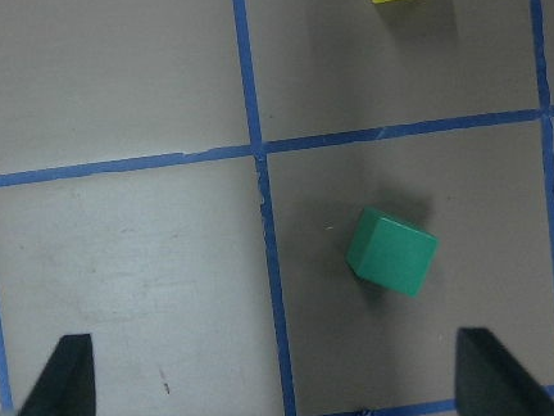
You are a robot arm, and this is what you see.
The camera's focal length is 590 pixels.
> How far does the hand need to go straight ahead to be even with the green cube? [centimetres]
Roughly 28.6 centimetres.
> What is the lateral distance, with direction, from the gripper tips to the green cube? [centimetres]
11.3 centimetres to the right.
